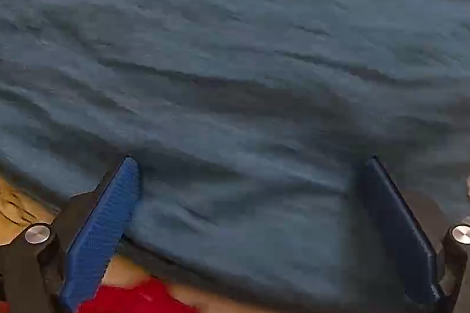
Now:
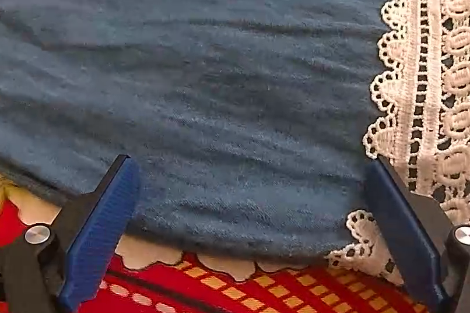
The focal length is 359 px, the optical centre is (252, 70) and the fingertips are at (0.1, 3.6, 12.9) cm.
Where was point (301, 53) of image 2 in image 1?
[411, 97]
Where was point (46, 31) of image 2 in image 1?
[109, 44]
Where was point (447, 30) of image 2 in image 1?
out of view
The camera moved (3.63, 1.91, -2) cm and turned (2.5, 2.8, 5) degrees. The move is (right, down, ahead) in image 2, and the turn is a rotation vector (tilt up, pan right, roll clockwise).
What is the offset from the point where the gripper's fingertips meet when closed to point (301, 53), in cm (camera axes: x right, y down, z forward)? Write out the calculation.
Same point in image 1: (411, 97)
Lens distortion: too large to triangulate
Depth by eye ~ 13.9 cm
Right of the camera = (x - centre x) * depth / focal length = (301 - 252) * 13.9 / 359 = 1.9 cm
Down from the camera = (y - centre y) * depth / focal length = (53 - 70) * 13.9 / 359 = -0.7 cm
From the fingertips = (right, down, depth) - fingertips = (1.9, -0.7, 13.9) - (0.1, 3.6, 12.9) = (1.8, -4.3, 1.0) cm
Between the fingers? no
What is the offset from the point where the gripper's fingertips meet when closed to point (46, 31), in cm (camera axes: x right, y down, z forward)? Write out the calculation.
Same point in image 1: (109, 44)
Lens distortion: too large to triangulate
Depth by eye ~ 16.0 cm
Right of the camera ~ -10.4 cm
Down from the camera ~ -2.0 cm
From the fingertips = (right, down, depth) - fingertips = (-10.4, -2.0, 16.0) - (0.1, 3.6, 12.9) = (-10.5, -5.6, 3.1) cm
Between the fingers? no
